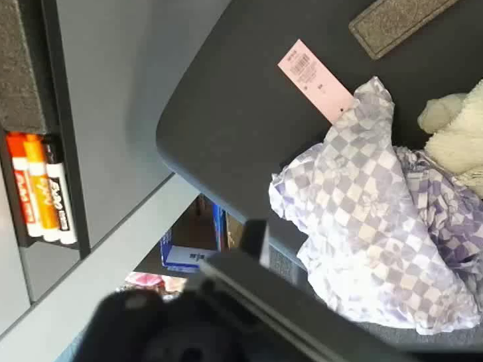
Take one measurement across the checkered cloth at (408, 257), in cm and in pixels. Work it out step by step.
True size ≈ 25.9 cm
Endpoints: (313, 146), (467, 327)
Size in pixels = √((467 - 313)² + (327 - 146)²) = 238 px
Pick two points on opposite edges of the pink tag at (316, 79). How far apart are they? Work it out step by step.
True size ≈ 4.0 cm
Endpoints: (303, 92), (328, 69)
Size in pixels = √((328 - 303)² + (92 - 69)²) = 34 px
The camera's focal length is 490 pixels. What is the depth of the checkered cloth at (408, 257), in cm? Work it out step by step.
Distance = focal length · true size / size in pixels = 490 · 25.9 / 238 = 53.3 cm
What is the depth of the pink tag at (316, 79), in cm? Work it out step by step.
Distance = focal length · true size / size in pixels = 490 · 4.0 / 34 = 57.6 cm
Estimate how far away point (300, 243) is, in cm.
67.7
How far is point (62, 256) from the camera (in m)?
0.647
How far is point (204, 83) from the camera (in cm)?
61.6
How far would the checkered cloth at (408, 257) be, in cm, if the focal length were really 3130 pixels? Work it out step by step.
Distance = focal length · true size / size in pixels = 3130 · 25.9 / 238 = 340.6 cm
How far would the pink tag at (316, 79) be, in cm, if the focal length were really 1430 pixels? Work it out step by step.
Distance = focal length · true size / size in pixels = 1430 · 4.0 / 34 = 168.2 cm
